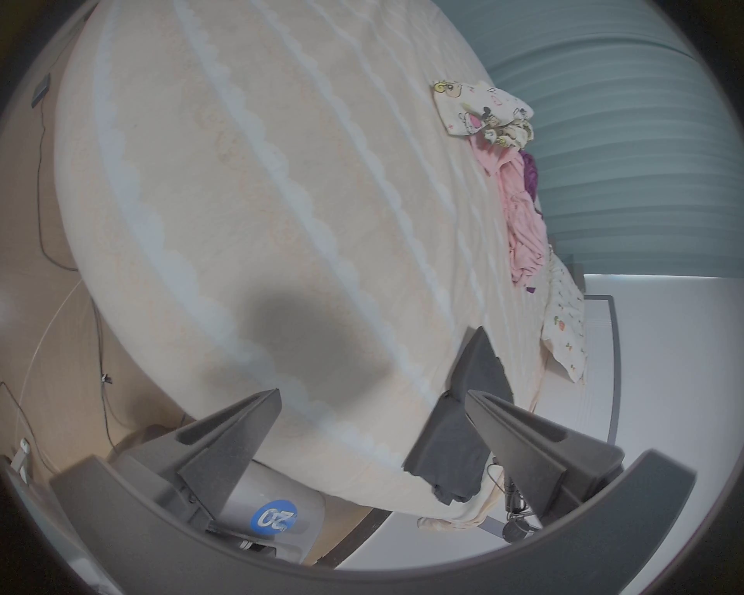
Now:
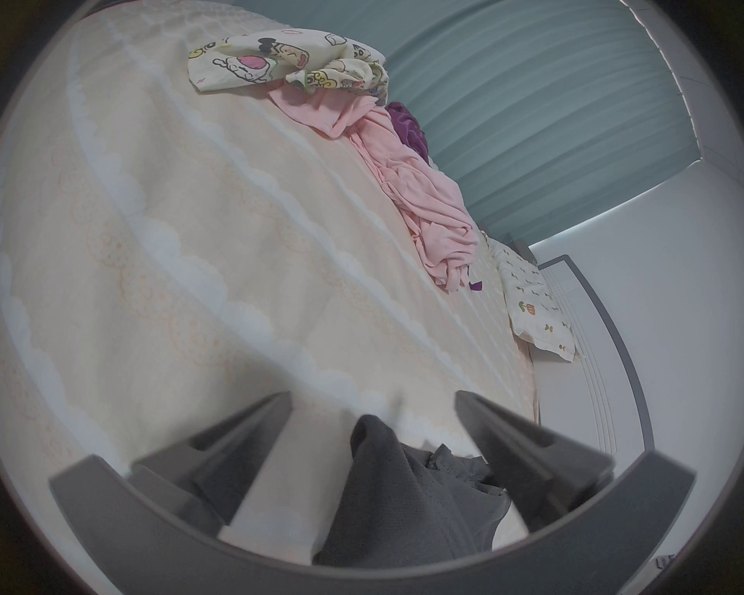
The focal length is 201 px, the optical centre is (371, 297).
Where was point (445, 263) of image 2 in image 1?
[522, 270]
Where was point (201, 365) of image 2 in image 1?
[464, 284]
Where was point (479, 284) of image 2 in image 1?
[533, 289]
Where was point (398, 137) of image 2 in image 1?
[524, 183]
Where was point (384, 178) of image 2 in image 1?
[507, 207]
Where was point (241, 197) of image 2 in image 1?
[472, 222]
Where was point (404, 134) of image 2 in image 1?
[528, 183]
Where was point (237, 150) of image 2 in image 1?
[468, 191]
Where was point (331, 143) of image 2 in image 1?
[489, 179]
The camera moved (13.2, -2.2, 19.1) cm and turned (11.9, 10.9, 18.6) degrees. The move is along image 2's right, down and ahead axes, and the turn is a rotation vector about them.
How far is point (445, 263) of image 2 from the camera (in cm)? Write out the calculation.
Same point in image 1: (522, 270)
Lens distortion: too large to triangulate
Estimated depth ≈ 24.0 cm
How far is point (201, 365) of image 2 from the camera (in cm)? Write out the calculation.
Same point in image 1: (464, 284)
Lens distortion: too large to triangulate
Estimated depth ≈ 6.2 cm
